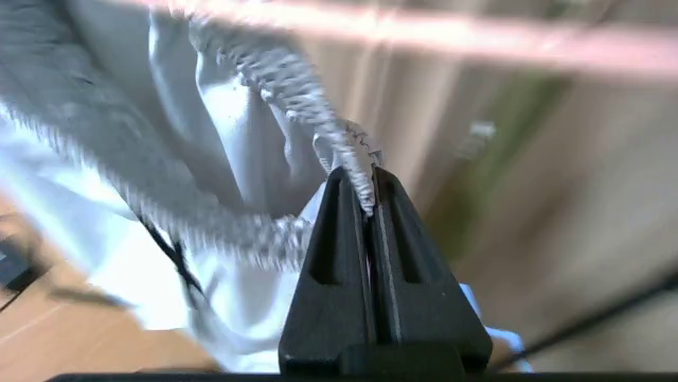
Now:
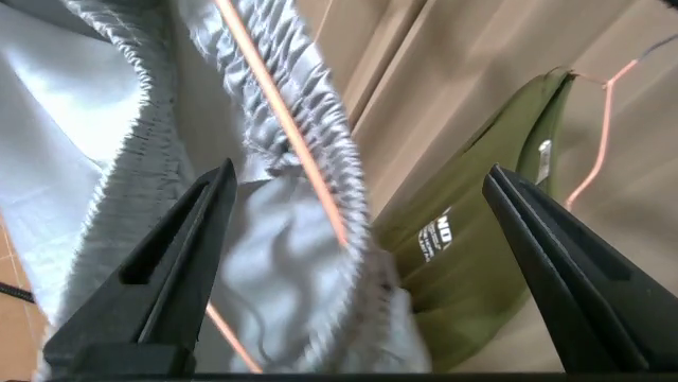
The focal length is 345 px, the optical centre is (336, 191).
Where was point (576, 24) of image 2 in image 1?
out of view
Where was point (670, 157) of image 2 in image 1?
out of view
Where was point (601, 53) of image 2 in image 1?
out of view
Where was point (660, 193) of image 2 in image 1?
out of view
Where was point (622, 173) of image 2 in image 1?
out of view
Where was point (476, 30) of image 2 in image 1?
out of view
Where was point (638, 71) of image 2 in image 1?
out of view
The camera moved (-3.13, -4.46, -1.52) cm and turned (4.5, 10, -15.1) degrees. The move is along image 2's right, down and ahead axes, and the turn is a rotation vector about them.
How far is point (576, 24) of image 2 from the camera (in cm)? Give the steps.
In image 1: out of view, so can't triangulate
Estimated depth ≈ 45.1 cm
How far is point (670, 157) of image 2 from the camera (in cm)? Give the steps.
In image 1: out of view, so can't triangulate
Estimated depth ≈ 44.0 cm
